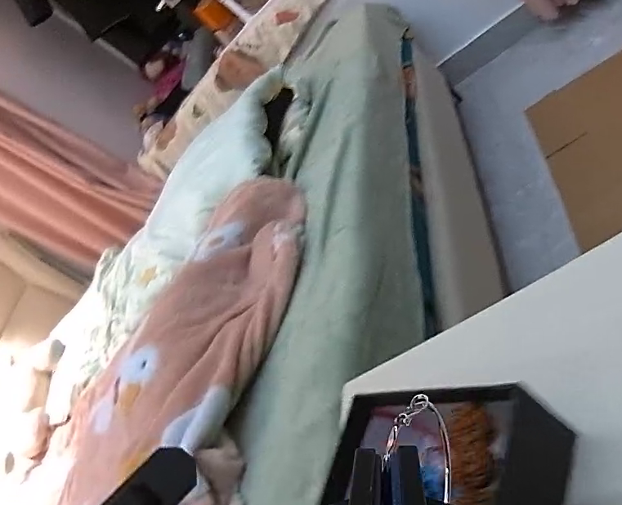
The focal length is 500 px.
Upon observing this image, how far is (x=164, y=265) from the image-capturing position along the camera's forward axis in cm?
92.1

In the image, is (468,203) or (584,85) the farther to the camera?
(584,85)

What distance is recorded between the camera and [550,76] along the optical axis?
1204mm

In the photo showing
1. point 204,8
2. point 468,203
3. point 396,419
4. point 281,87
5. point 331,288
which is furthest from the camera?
point 204,8

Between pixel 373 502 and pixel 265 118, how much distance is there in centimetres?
87.8

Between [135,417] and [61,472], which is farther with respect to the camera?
[61,472]

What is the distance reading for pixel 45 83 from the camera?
197.2cm

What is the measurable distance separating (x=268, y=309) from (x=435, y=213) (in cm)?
34.1

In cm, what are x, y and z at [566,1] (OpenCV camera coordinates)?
(70.6, -77.8, 121.8)

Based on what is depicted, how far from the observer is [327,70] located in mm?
1104

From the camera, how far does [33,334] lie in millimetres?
2117

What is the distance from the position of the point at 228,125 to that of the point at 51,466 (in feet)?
3.10

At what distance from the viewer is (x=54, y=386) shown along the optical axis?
1.30m

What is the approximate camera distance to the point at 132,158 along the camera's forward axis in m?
2.10

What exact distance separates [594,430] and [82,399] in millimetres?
1154

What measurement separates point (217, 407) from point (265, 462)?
0.08 m

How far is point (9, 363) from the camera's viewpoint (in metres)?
1.53

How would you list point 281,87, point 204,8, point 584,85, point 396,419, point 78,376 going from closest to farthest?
1. point 396,419
2. point 281,87
3. point 584,85
4. point 78,376
5. point 204,8

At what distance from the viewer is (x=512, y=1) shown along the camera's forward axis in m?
1.40

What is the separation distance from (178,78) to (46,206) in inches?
34.71

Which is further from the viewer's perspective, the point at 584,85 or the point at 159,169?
the point at 159,169

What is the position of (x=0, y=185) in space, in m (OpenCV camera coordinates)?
(-1.377, -0.351, 1.921)

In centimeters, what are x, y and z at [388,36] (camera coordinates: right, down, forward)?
(18.2, -56.8, 121.9)
